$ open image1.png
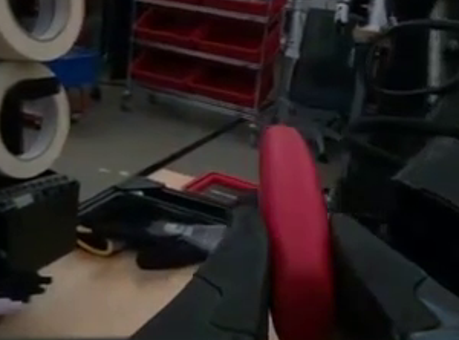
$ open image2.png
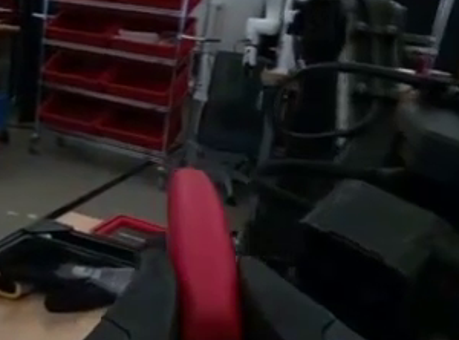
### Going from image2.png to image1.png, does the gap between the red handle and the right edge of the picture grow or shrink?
shrink

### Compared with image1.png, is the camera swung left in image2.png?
no

